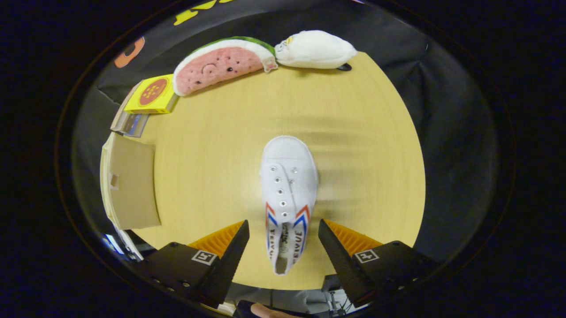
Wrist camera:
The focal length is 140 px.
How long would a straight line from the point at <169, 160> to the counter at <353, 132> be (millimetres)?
438 mm
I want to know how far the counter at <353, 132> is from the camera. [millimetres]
259 mm
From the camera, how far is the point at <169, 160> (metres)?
0.270 m
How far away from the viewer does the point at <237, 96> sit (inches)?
11.6 in
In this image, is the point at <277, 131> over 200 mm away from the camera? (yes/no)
yes
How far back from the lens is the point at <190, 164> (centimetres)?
26.3 cm
